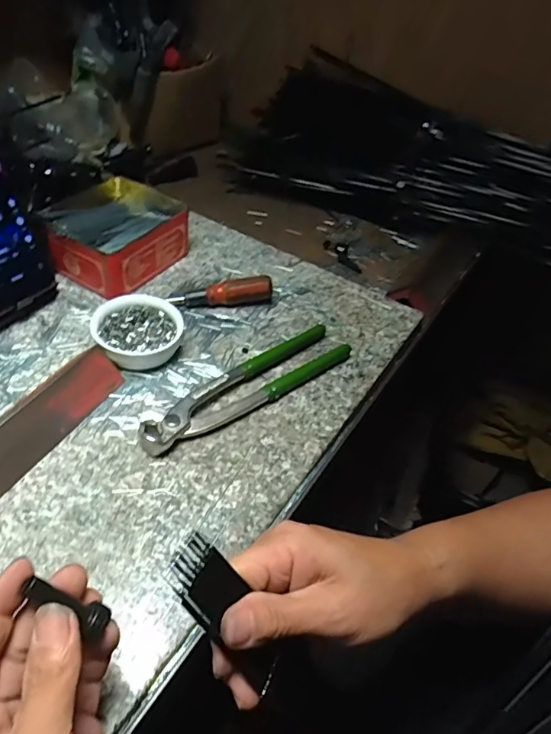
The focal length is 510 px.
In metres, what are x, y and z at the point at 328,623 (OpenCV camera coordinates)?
(0.024, 0.119, 0.226)

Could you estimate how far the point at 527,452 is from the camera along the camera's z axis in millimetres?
1223

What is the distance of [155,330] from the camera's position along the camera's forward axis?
0.425m

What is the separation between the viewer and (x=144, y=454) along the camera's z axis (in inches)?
13.77

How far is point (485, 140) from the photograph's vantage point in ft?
2.222

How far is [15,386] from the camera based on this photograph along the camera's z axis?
0.379 m

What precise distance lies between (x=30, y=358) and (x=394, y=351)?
315 mm

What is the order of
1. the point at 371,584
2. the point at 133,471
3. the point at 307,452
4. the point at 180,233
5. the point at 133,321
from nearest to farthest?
1. the point at 371,584
2. the point at 133,471
3. the point at 307,452
4. the point at 133,321
5. the point at 180,233

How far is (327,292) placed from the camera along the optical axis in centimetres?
52.9

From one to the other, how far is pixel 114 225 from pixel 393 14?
492 millimetres

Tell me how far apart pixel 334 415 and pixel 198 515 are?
0.141m

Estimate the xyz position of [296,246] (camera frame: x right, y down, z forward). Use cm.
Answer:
(2.2, -14.1, 64.7)

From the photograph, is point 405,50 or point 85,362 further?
point 405,50

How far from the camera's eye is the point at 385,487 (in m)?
0.932

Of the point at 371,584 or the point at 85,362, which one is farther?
the point at 85,362

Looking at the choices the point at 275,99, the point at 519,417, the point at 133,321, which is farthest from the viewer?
the point at 519,417

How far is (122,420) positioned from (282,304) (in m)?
0.204

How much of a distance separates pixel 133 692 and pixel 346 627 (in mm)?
117

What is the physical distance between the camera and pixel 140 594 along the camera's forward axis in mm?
277

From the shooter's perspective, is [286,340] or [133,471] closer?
[133,471]

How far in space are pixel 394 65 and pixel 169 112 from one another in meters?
0.370

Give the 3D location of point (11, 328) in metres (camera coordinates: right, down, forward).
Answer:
(-0.228, -0.032, 0.425)

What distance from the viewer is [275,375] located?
43.2 cm
